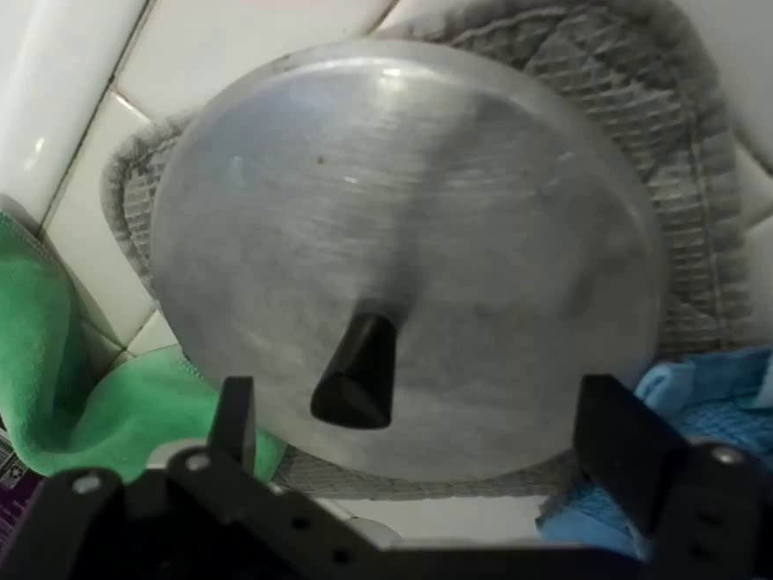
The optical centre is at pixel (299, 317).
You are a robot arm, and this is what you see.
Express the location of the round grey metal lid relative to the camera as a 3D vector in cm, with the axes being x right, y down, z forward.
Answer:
2.4, -3.3, 16.3
